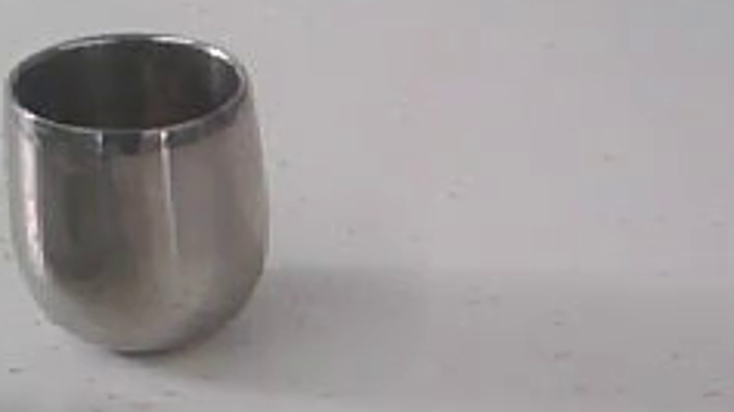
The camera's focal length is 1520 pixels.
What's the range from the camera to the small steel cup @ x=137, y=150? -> 40.2 centimetres.
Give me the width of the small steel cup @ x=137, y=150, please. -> 7.0 centimetres.
